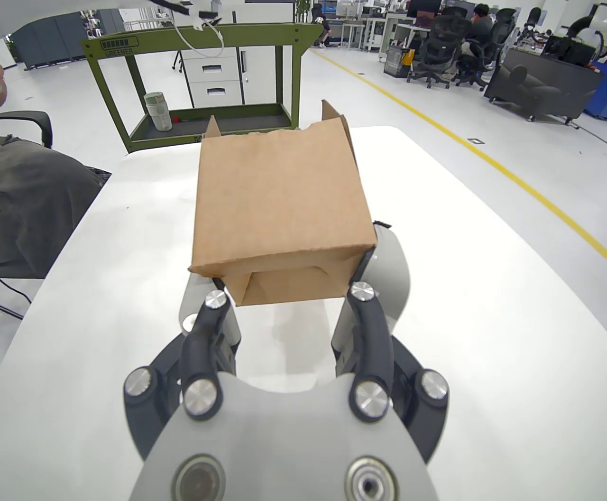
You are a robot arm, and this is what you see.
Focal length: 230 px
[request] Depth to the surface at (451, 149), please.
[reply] 1.877 meters
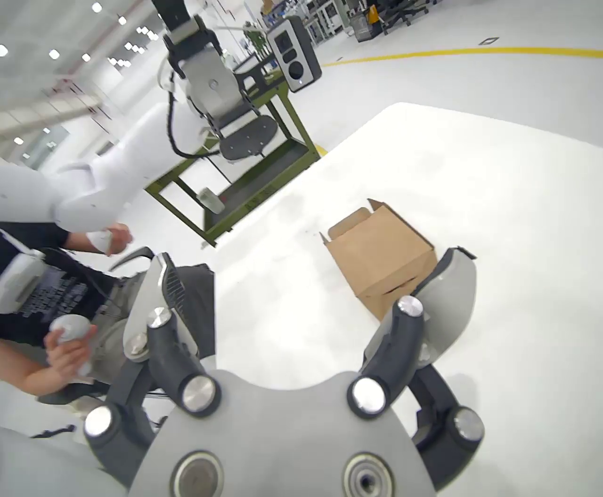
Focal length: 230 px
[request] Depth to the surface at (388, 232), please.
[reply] 0.240 meters
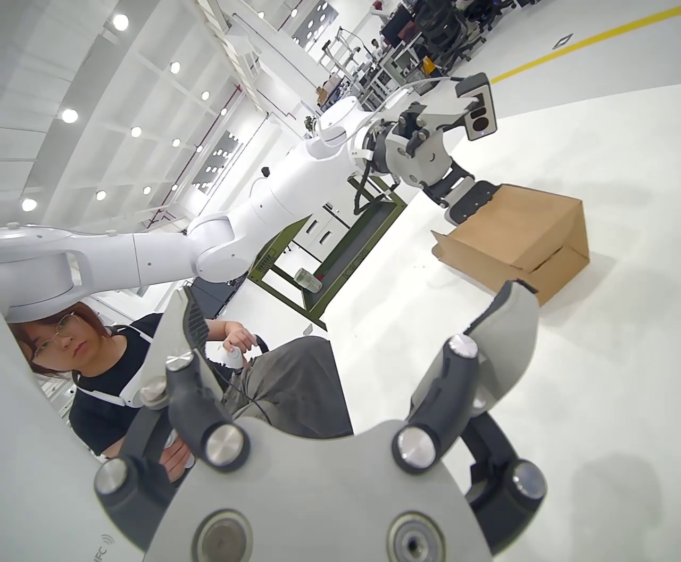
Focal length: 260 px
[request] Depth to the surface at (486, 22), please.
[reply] 3.222 meters
